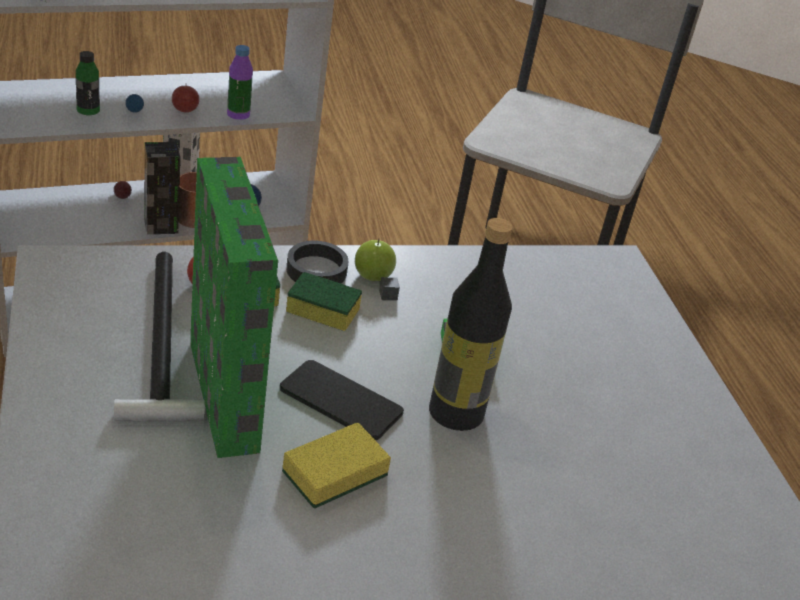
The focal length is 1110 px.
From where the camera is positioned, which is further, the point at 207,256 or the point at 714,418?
the point at 714,418

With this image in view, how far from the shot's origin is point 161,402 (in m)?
1.39

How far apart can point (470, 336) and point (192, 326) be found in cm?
38.5

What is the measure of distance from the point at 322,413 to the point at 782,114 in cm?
337.1

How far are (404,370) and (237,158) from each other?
15.26 inches

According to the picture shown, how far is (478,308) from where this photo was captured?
135.3cm

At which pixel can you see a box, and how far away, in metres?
(231, 304), 1.225 metres

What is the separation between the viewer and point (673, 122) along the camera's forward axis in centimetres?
410.7

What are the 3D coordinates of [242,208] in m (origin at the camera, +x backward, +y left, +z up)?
(-1.277, 0.181, 0.105)

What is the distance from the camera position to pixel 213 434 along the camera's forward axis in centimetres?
138.2

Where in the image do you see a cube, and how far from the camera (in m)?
(389, 288), 1.660 m

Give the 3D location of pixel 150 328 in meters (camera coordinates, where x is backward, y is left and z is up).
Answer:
(-1.543, 0.346, -0.040)

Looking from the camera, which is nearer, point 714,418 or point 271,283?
point 271,283

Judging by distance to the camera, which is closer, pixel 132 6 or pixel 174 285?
pixel 174 285

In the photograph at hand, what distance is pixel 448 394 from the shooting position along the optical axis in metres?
1.44

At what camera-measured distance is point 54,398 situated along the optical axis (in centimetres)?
140.8

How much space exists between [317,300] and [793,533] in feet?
2.32

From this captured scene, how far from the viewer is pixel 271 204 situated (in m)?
2.73

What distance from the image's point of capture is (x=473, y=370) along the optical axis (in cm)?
140.4
